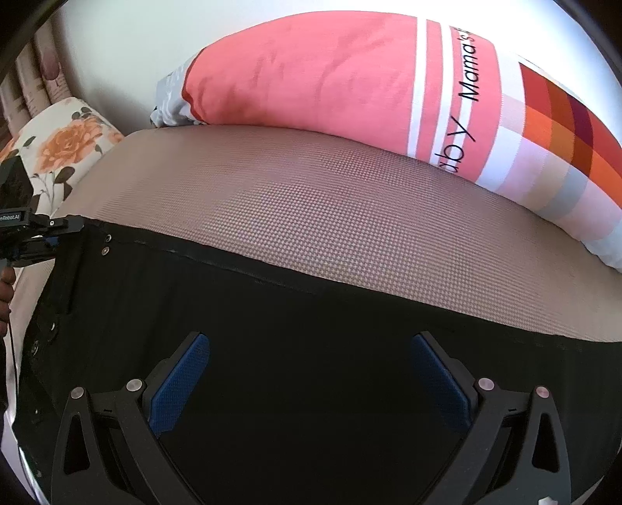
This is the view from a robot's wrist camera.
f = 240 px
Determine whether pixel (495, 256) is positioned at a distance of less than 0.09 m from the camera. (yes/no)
No.
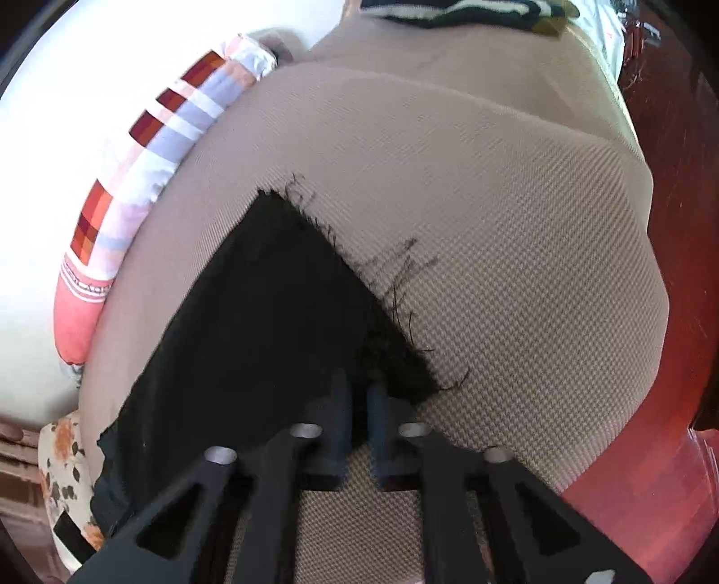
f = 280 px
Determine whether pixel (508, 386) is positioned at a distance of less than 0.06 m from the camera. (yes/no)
No.
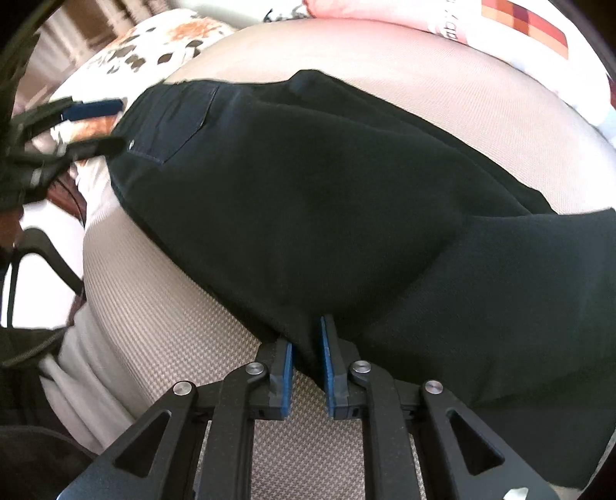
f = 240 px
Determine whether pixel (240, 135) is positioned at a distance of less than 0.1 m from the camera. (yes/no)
No.
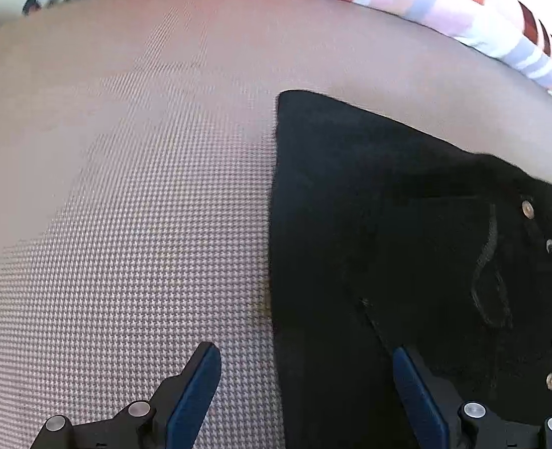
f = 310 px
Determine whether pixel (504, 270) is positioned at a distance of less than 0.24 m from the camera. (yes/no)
Yes.
